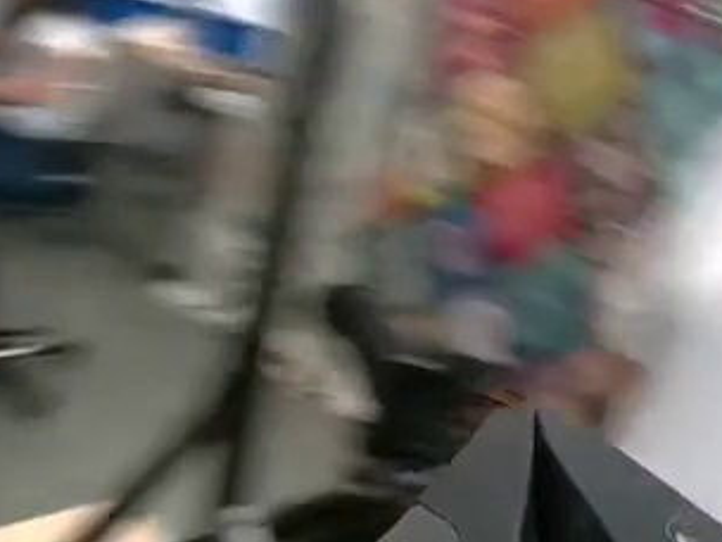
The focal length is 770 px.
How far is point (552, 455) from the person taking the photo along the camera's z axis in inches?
3.35

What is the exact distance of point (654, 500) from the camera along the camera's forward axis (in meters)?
0.07

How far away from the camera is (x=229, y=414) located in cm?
73.8

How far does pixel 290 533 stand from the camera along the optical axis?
881 mm

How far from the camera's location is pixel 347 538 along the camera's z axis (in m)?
0.90

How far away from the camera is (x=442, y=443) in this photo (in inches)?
32.78

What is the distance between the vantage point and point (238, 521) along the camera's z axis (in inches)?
30.24
